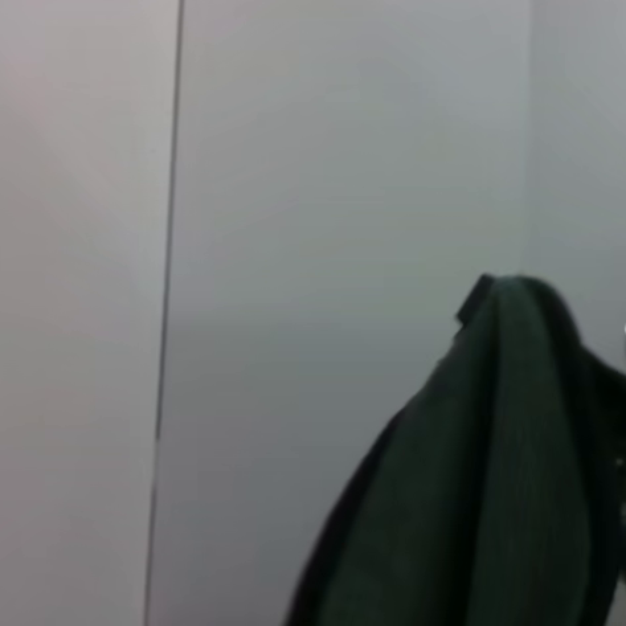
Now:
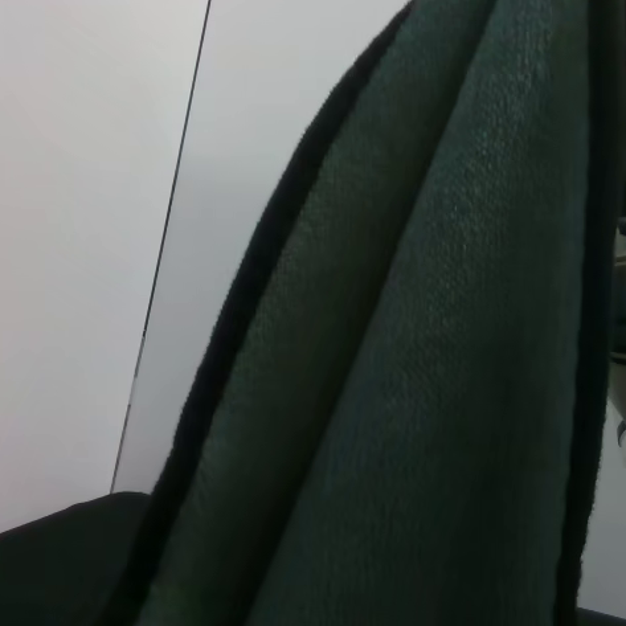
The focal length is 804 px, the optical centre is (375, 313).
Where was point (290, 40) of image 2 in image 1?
[267, 201]
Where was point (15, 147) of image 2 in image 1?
[28, 361]
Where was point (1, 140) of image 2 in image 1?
[16, 359]
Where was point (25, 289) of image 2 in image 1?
[53, 486]
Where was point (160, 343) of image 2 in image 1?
[183, 500]
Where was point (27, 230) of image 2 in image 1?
[48, 433]
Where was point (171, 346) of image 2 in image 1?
[194, 501]
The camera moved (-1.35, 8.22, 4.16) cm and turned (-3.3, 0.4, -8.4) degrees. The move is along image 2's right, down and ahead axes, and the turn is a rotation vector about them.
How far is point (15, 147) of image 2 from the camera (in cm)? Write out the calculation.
Same point in image 1: (28, 361)
Lens distortion: small
Corrected for the turn = (28, 361) rotated by (3.3, -0.4, 8.4) degrees = (21, 263)
Disparity in y = 263 − 147 = 116 px
Pixels from centre = 263 − 313 = -50 px
Depth = (focal length × move down − pixels from centre × move ahead) ÷ disparity = (804 × 8.22 − (-50) × 4.16) ÷ 116 = (6608.88 − (-208)) ÷ 116 = 6816.88 ÷ 116 = 58.8 cm
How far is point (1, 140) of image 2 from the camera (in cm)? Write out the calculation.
Same point in image 1: (16, 359)
Lens distortion: small
Corrected for the turn = (16, 359) rotated by (3.3, -0.4, 8.4) degrees = (10, 259)
Disparity in y = 259 − 140 = 119 px
Pixels from centre = 259 − 313 = -54 px
Depth = (focal length × move down − pixels from centre × move ahead) ÷ disparity = (804 × 8.22 − (-54) × 4.16) ÷ 119 = (6608.88 − (-224.64)) ÷ 119 = 6833.52 ÷ 119 = 57.4 cm
